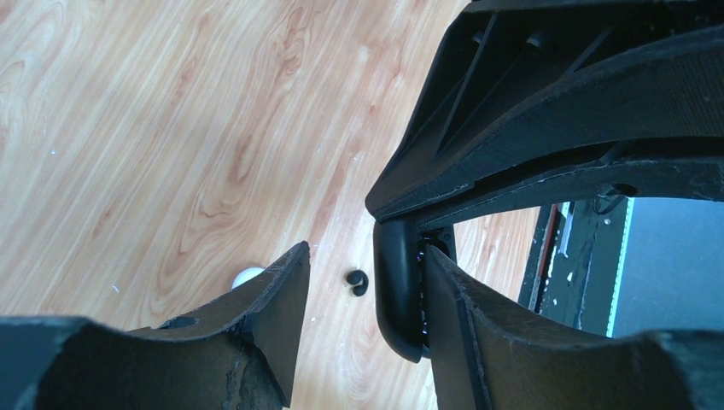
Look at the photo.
- Can you confirm the black earbud near column 355, row 277 lies to the right of the end effector?
(A) Yes
(B) No
- B
- How far does the hand need to go straight ahead to be even with the black earbud near column 355, row 277?
- 4 inches
